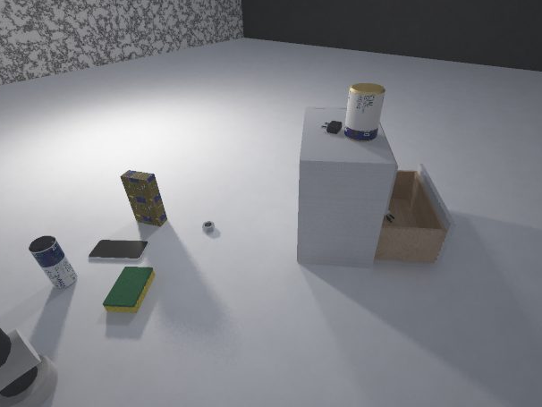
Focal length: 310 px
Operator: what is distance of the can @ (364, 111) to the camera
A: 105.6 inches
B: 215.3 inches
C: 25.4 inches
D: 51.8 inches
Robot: C
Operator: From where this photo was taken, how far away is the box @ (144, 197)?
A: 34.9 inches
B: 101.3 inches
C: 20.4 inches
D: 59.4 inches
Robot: A
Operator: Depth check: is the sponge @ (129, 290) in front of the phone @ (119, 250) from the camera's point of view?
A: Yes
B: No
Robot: A
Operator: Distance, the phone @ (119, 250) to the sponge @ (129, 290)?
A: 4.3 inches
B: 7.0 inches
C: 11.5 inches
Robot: B
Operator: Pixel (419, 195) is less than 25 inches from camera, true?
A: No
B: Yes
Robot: A
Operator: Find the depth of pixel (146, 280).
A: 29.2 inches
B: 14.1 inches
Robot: A
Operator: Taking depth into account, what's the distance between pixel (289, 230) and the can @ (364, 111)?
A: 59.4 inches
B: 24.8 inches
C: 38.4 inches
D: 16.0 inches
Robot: D
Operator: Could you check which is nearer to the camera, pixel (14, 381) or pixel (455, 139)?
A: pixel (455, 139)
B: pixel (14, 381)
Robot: B
